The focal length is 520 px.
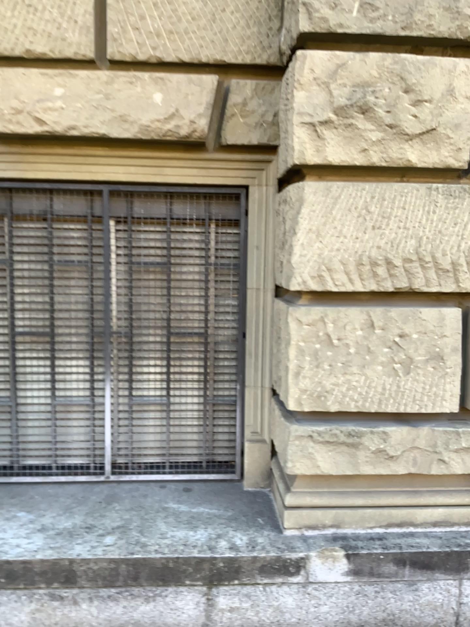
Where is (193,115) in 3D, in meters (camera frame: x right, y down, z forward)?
(-0.18, -0.86, 2.37)

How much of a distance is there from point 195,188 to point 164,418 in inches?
48.3

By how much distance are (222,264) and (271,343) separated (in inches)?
19.0

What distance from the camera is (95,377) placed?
277 centimetres

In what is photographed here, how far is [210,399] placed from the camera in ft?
9.22

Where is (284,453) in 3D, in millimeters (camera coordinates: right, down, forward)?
(226, 664, 2375)

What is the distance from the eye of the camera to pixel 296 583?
217 cm

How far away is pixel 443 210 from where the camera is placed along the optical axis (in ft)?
7.06

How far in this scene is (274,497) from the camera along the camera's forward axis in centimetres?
252

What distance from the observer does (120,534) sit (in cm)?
224

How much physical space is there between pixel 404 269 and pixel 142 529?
5.17ft

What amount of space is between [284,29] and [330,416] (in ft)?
5.77

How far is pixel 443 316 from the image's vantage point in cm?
222

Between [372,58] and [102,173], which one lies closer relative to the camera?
[372,58]

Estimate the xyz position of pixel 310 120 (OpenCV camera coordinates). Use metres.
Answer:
(0.31, -0.75, 2.10)

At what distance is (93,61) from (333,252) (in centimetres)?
140

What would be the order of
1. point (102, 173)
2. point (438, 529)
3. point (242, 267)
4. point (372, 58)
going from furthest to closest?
point (242, 267), point (102, 173), point (438, 529), point (372, 58)

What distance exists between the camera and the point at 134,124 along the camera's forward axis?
93.1 inches

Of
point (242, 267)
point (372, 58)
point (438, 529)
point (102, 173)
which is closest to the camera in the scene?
point (372, 58)

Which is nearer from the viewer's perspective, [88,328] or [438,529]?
[438,529]

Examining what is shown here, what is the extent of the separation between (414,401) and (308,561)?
31.2 inches

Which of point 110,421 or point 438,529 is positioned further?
point 110,421

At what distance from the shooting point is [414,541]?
2221mm
